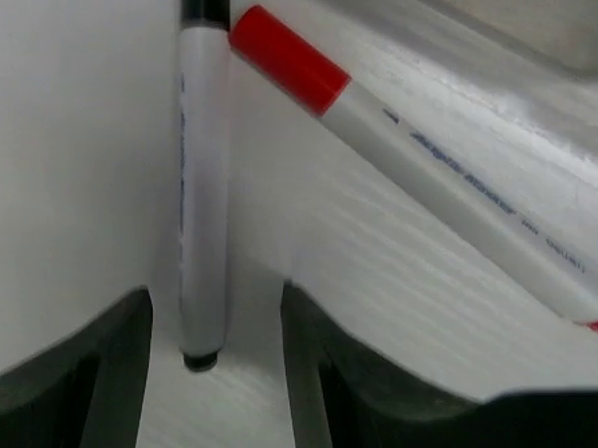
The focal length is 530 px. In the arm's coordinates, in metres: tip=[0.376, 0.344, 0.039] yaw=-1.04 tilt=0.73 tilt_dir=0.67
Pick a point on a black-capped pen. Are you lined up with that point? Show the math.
Black-capped pen: at (203, 172)
Where the gripper would land if lowered straight down: (216, 296)
Offset right in the image ≈ -0.002 m
Offset up in the image ≈ 0.035 m
Image right, in the arm's axes = (cos(yaw), sin(yaw)) = (cos(-1.04), sin(-1.04)) = (0.506, -0.862)
Image up, in the arm's axes = (-sin(yaw), cos(yaw)) = (0.862, 0.506)
Move = offset right · image right + offset up · image up = -0.002 · (0.506, -0.862) + 0.035 · (0.862, 0.506) = (0.029, 0.019) m
New position = tip + move = (0.376, 0.344) + (0.029, 0.019) = (0.405, 0.363) m
Length of the move = √(0.029² + 0.019²) = 0.035 m
Lined up (within 0.02 m)? 0.035 ≥ 0.02, so no
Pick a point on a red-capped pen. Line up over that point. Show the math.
Red-capped pen: at (433, 179)
Where the gripper would land if lowered straight down: (216, 296)
Offset right in the image ≈ 0.057 m
Offset up in the image ≈ 0.032 m
Image right, in the arm's axes = (cos(yaw), sin(yaw)) = (cos(-1.04), sin(-1.04)) = (0.506, -0.862)
Image up, in the arm's axes = (-sin(yaw), cos(yaw)) = (0.862, 0.506)
Move = offset right · image right + offset up · image up = 0.057 · (0.506, -0.862) + 0.032 · (0.862, 0.506) = (0.056, -0.033) m
New position = tip + move = (0.376, 0.344) + (0.056, -0.033) = (0.432, 0.311) m
Length of the move = √(0.056² + (-0.033)²) = 0.065 m
Lined up already (within 0.02 m)? 0.065 ≥ 0.02, so no
